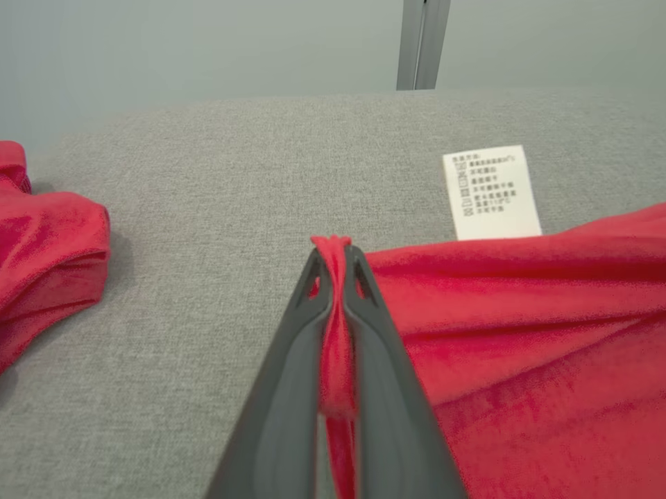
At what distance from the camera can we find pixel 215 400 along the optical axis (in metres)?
0.127

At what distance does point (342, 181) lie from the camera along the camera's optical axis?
8.25 inches

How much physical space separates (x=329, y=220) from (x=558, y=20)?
621 millimetres

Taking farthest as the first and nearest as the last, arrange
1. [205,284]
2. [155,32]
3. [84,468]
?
[155,32], [205,284], [84,468]

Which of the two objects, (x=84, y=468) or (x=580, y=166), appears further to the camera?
(x=580, y=166)

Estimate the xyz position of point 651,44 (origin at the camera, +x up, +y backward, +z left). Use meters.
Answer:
(0.357, -0.557, -0.553)

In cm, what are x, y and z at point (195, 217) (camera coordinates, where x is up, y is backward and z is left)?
(1.8, -19.2, 7.9)

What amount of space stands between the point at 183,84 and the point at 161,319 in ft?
1.924

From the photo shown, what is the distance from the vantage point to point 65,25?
0.515m

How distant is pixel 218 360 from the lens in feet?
0.448

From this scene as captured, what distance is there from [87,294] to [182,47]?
560 millimetres

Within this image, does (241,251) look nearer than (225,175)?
Yes

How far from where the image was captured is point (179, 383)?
13.1cm

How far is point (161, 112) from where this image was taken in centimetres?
30.3

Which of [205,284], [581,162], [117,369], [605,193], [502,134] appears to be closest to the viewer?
[117,369]

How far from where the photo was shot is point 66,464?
0.114 metres

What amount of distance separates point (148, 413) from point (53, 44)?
2.330ft

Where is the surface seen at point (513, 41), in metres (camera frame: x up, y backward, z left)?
(0.351, -0.554, -0.303)

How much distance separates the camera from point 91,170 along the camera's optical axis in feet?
0.786

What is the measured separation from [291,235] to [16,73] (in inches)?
29.15

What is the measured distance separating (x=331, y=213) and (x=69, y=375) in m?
0.141

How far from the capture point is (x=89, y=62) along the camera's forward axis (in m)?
0.559

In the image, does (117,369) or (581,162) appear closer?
(117,369)
